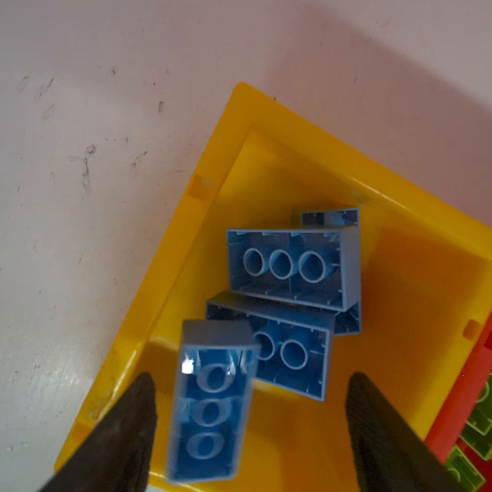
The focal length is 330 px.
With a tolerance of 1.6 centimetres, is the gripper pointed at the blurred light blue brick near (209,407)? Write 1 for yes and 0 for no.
0
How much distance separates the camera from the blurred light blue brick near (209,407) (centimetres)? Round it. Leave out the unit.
12
